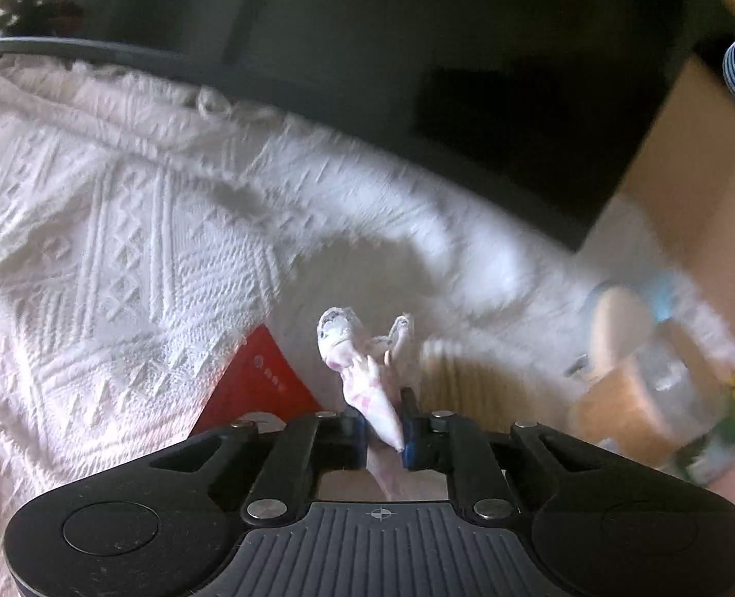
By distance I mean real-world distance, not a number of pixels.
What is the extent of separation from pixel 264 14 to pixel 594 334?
32.6cm

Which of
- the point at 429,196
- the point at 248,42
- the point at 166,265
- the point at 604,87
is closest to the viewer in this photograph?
the point at 166,265

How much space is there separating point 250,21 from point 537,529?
287mm

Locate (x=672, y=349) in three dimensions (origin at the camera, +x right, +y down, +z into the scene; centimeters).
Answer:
(16.2, 2.6, 15.7)

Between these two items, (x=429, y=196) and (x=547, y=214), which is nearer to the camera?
(x=547, y=214)

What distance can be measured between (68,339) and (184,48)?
22.2 cm

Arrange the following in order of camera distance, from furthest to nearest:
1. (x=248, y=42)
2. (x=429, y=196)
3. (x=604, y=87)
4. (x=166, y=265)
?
1. (x=429, y=196)
2. (x=248, y=42)
3. (x=604, y=87)
4. (x=166, y=265)

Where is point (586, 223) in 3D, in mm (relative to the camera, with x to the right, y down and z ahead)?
(141, -49, 218)

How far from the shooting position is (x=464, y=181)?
23.7 cm

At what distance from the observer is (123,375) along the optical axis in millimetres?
112

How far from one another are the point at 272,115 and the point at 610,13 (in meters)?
0.240

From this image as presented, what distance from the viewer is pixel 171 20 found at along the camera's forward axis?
200 millimetres

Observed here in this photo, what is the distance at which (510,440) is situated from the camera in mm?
87

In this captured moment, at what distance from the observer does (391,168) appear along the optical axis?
0.887ft

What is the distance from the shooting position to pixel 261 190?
0.208 metres

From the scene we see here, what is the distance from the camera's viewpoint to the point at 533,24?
167 mm

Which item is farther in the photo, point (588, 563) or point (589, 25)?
point (589, 25)

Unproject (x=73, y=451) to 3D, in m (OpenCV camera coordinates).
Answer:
(-0.094, 0.048, 0.089)

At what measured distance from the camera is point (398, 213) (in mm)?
258

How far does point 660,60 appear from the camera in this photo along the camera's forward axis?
152mm

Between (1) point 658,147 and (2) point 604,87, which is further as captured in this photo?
(1) point 658,147

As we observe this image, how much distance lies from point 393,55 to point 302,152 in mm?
95

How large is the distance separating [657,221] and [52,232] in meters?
0.492
